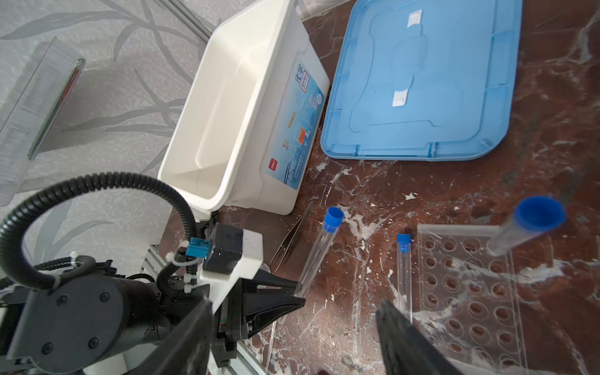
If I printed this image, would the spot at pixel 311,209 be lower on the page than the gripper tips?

No.

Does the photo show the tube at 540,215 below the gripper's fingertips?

No.

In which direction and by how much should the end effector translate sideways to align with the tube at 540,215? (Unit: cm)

Right by 12.3 cm.

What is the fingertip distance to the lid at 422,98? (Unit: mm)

339 mm.

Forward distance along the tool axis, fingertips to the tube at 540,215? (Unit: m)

0.024 m.

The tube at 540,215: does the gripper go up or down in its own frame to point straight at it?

Up.

